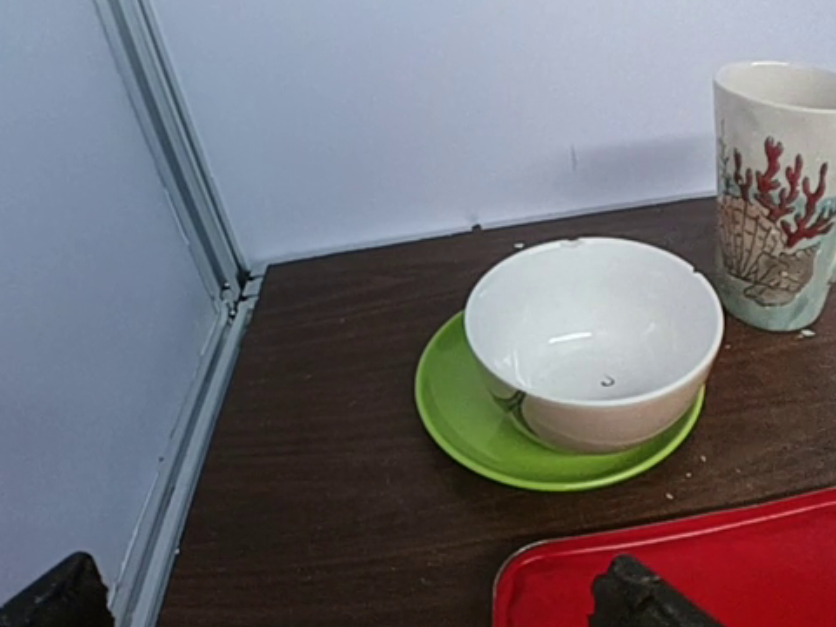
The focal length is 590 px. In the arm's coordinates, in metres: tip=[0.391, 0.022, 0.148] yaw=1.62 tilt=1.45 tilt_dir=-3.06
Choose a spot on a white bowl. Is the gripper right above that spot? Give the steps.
White bowl: pixel (601, 328)
Where the gripper would land: below the picture
Offset right in the picture ≈ 0.110 m
Offset up in the picture ≈ 0.184 m
Picture right, in the arm's axes = (cos(yaw), sin(yaw)) = (cos(1.62), sin(1.62)) = (-0.049, 0.999)
Picture up, in the arm's axes = (-sin(yaw), cos(yaw)) = (-0.999, -0.049)
Move = offset right × picture right + offset up × picture up = 0.110 × (-0.049, 0.999) + 0.184 × (-0.999, -0.049) = (-0.189, 0.101) m
New position = tip + move = (0.391, 0.022) + (-0.189, 0.101) = (0.202, 0.123) m
Distance to move = √((-0.189)² + 0.101²) = 0.214 m
Lined up (within 0.02 m)? 0.214 ≥ 0.02, so no
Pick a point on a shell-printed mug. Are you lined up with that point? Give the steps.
Shell-printed mug: pixel (795, 136)
Where the gripper would land: below the picture
Offset right in the picture ≈ 0.213 m
Offset up in the picture ≈ 0.170 m
Picture right, in the arm's axes = (cos(yaw), sin(yaw)) = (cos(1.62), sin(1.62)) = (-0.049, 0.999)
Picture up, in the arm's axes = (-sin(yaw), cos(yaw)) = (-0.999, -0.049)
Move = offset right × picture right + offset up × picture up = 0.213 × (-0.049, 0.999) + 0.170 × (-0.999, -0.049) = (-0.180, 0.204) m
New position = tip + move = (0.391, 0.022) + (-0.180, 0.204) = (0.211, 0.226) m
Distance to move = √((-0.180)² + 0.204²) = 0.272 m
Lined up (within 0.02 m)? 0.272 ≥ 0.02, so no
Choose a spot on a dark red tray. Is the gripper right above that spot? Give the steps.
Dark red tray: pixel (788, 572)
Where the gripper would land: below the picture
Offset right in the picture ≈ 0.152 m
Offset up in the picture ≈ 0.039 m
Picture right, in the arm's axes = (cos(yaw), sin(yaw)) = (cos(1.62), sin(1.62)) = (-0.049, 0.999)
Picture up, in the arm's axes = (-sin(yaw), cos(yaw)) = (-0.999, -0.049)
Move = offset right × picture right + offset up × picture up = 0.152 × (-0.049, 0.999) + 0.039 × (-0.999, -0.049) = (-0.046, 0.150) m
New position = tip + move = (0.391, 0.022) + (-0.046, 0.150) = (0.345, 0.172) m
Distance to move = √((-0.046)² + 0.150²) = 0.157 m
Lined up (within 0.02 m)? 0.157 ≥ 0.02, so no
